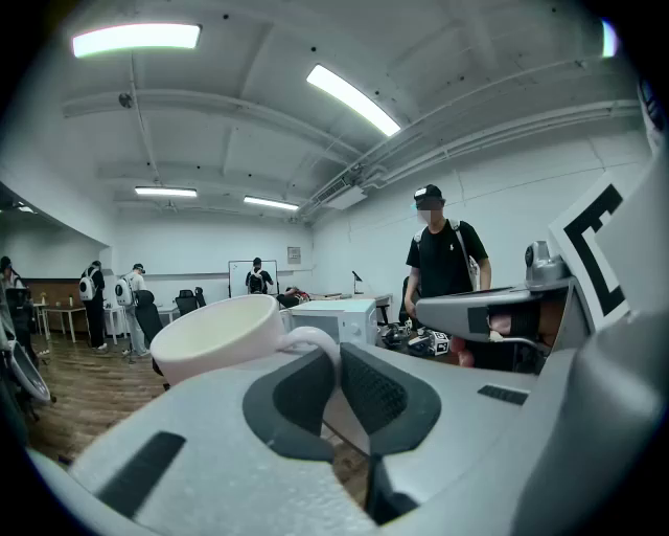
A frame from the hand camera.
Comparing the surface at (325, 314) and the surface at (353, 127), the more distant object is the surface at (353, 127).
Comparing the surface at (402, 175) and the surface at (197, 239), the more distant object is the surface at (197, 239).
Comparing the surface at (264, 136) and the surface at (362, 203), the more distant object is the surface at (362, 203).
